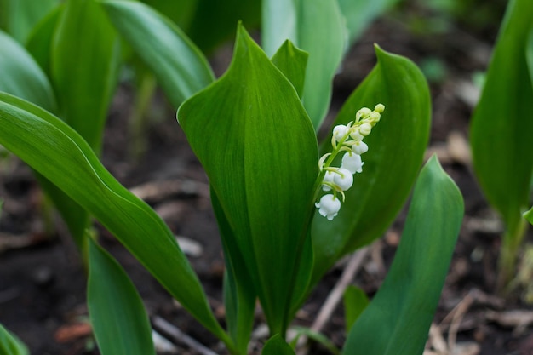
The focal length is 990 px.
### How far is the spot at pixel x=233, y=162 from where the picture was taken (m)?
Roughly 0.479 metres.

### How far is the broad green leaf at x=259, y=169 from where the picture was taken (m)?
Roughly 0.478 metres.

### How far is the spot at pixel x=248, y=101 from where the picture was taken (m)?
Roughly 0.454 metres.

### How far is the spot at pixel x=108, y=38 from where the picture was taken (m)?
Roughly 0.652 metres.

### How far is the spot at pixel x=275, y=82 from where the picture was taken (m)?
Roughly 0.451 metres.

